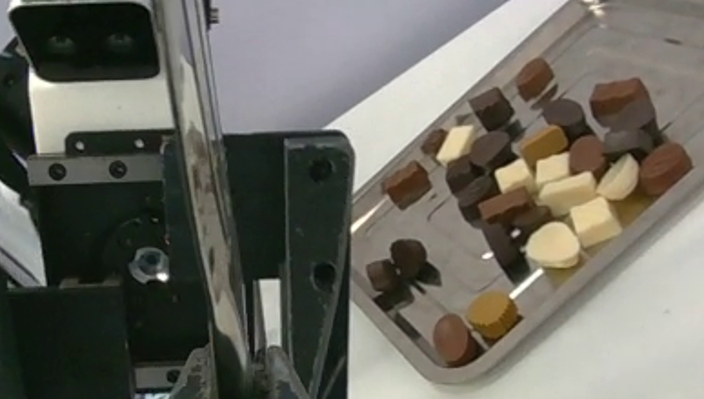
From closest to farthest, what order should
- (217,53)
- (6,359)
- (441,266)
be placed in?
(6,359) < (441,266) < (217,53)

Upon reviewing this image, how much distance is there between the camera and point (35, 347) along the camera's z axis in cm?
25.6

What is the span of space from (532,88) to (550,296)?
22.8 centimetres

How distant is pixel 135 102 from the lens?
25.9 cm

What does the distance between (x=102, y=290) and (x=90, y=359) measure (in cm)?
2.7

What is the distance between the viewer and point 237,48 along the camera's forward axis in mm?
828

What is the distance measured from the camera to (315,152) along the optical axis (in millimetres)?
243

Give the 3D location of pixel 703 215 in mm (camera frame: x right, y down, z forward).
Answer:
(207, 11, 501)

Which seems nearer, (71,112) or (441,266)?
(71,112)

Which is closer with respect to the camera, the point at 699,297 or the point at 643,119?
the point at 699,297

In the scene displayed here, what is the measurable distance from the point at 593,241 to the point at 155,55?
356mm

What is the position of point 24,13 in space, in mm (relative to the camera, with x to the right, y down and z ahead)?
(-95, -54, 223)

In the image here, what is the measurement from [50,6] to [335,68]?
0.646 metres

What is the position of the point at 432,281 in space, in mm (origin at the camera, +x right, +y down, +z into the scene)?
(57, 61, 591)

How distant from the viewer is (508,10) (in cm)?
80.4

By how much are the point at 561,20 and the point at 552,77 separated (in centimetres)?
7.1

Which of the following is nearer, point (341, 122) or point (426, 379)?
point (426, 379)

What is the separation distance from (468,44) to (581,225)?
32.3 centimetres

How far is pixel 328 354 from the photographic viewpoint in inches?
10.20

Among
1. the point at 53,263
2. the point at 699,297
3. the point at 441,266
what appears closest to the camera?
the point at 53,263

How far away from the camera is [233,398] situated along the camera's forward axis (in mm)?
113

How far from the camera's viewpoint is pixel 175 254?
25.9cm

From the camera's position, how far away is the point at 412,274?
1.972 feet
